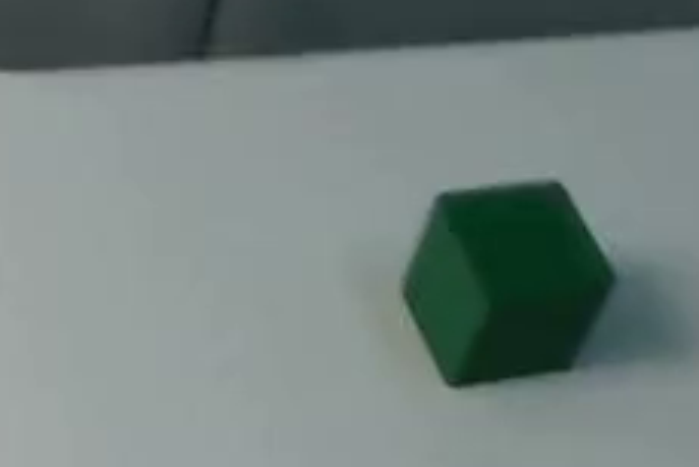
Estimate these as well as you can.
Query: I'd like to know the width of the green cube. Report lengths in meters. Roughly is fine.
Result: ~0.07 meters
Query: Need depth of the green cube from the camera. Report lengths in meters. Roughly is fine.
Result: ~0.62 meters
